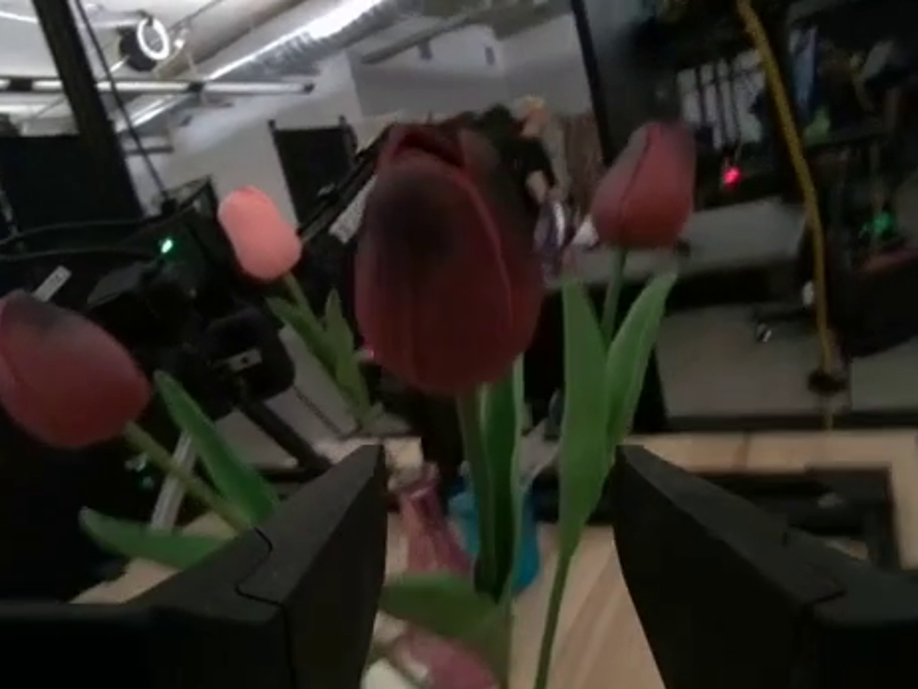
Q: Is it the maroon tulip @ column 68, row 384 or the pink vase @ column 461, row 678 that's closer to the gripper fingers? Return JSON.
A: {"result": "maroon tulip"}
